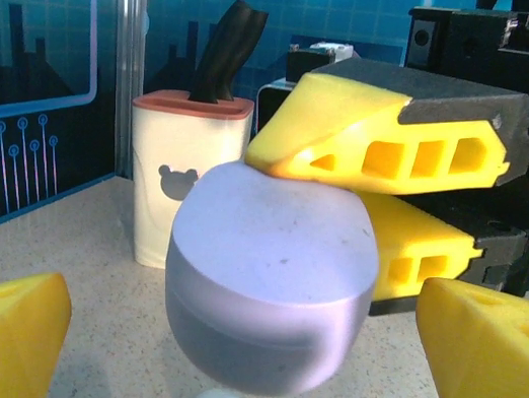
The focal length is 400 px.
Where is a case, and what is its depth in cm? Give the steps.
Location: (268, 266)
Opposite edges: (167, 255), (367, 312)
Size in the image = √((367 - 167)² + (312 - 255)²) = 208 px
Real size ≈ 3.7 cm
Depth = focal length · real size / size in the image = 400 · 3.7 / 208 = 7.1 cm
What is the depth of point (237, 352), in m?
0.06
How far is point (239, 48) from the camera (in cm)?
46.5
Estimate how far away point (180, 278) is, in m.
0.07
